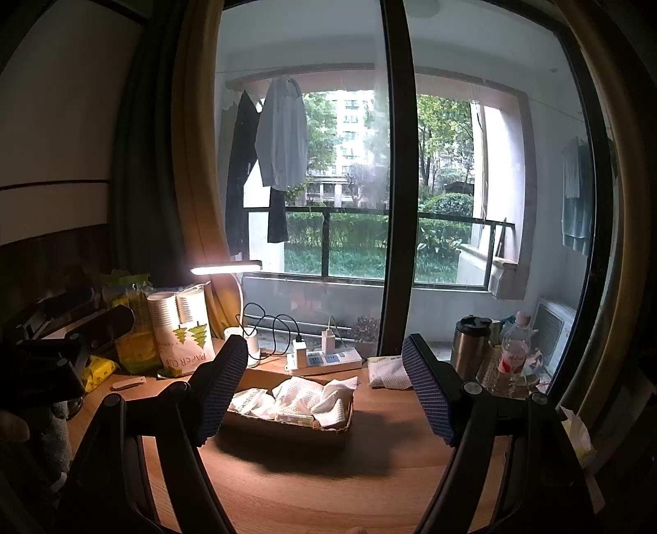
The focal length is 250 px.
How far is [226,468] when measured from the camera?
0.300 m

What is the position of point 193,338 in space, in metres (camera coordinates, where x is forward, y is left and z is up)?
(0.528, 0.312, -0.167)

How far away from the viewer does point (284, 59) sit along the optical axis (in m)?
0.623

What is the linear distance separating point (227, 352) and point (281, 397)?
0.384m

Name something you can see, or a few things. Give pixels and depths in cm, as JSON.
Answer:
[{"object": "railed balcony", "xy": [370, 242], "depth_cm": 73.4}, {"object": "wooden tabletop", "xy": [329, 485], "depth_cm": 29.0}]

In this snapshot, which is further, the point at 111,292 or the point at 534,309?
the point at 534,309

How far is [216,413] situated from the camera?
79mm

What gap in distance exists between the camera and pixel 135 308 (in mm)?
474

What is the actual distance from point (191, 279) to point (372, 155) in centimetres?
62.1

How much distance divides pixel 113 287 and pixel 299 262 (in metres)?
0.545

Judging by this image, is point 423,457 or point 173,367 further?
point 173,367

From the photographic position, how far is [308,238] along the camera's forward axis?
2.499ft

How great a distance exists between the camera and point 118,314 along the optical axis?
122 millimetres

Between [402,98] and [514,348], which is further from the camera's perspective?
[402,98]

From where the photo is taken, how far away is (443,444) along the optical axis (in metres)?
0.349

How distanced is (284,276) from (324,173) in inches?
13.49

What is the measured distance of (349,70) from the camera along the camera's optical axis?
1.991ft

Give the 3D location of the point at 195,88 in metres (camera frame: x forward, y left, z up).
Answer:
(0.461, 0.328, 0.459)
